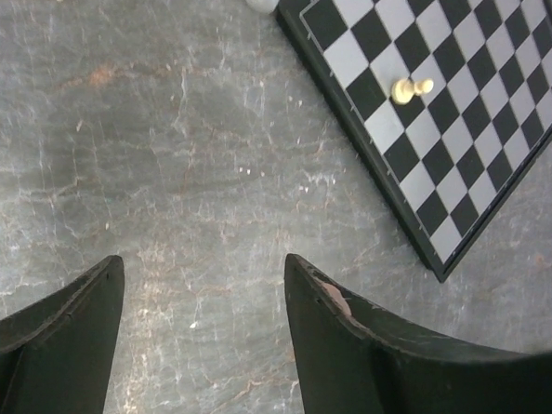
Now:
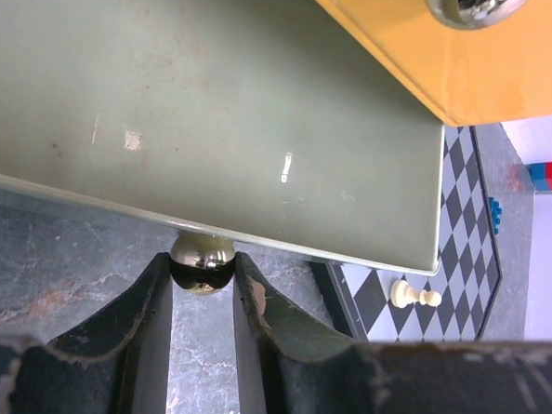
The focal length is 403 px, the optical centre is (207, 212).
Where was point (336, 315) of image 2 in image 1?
[333, 107]
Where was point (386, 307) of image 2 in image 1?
[386, 103]
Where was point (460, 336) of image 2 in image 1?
[502, 147]
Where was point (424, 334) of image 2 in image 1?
[442, 135]
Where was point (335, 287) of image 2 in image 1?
[323, 78]
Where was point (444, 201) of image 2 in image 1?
[471, 9]
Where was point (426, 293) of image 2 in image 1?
[423, 84]
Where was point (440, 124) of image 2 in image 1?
out of view
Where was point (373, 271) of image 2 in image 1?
[367, 69]
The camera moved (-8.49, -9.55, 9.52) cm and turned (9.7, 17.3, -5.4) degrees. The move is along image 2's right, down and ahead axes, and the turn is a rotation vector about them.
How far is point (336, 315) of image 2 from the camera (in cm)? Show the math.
Same point in image 1: (333, 107)
Lens distortion: small
Corrected for the turn = (333, 107) rotated by (-9.7, -17.3, 5.4) degrees = (211, 187)
Parallax in y = 187 - 315 = -128 px
Pixels from centre = 187 - 212 = -25 px
Depth = (focal length * move down - pixels from centre * move ahead) / parallax = (403 * (-9.55) - (-25) * 9.52) / (-128) = (-3848.65 - (-238)) / (-128) = -3610.65 / (-128) = 28.2 cm
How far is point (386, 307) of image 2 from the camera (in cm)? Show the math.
Same point in image 1: (386, 103)
Lens distortion: small
Corrected for the turn = (386, 103) rotated by (-9.7, -17.3, 5.4) degrees = (256, 190)
Parallax in x = 256 - 386 = -130 px
Pixels from centre = 256 - 207 = 49 px
Depth = (focal length * move right - pixels from centre * move ahead) / parallax = (403 * (-8.49) - 49 * 9.52) / (-130) = (-3421.47 - 466.48) / (-130) = -3887.95 / (-130) = 29.9 cm
